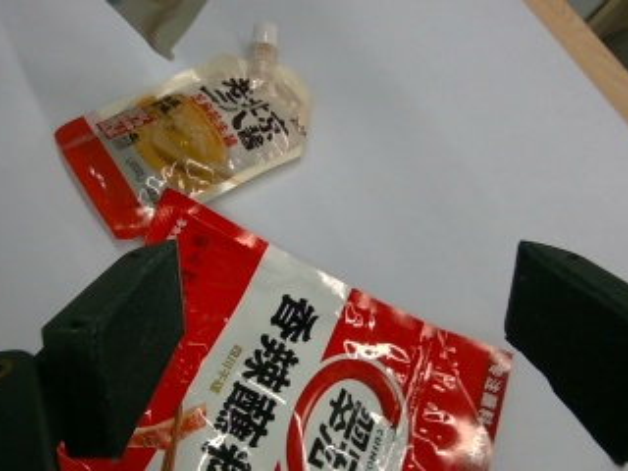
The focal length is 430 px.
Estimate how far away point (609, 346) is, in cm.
7.1
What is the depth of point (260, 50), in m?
0.30
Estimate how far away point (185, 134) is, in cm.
26.1
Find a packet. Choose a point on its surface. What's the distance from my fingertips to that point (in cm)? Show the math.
Where the fingertips would meet: pixel (341, 260), depth ≈ 11.2 cm
Packet: pixel (187, 138), depth ≈ 26.0 cm
Ahead = object depth − fingertip depth = 26.0 − 11.2 = 14.8 cm
Right of the fingertips ≈ -8.2 cm
Down from the fingertips ≈ -6.6 cm
Total distance = √(ahead² + right² + down²) = √(14.8² + (-8.2)² + (-6.6)²) = 18.2 cm
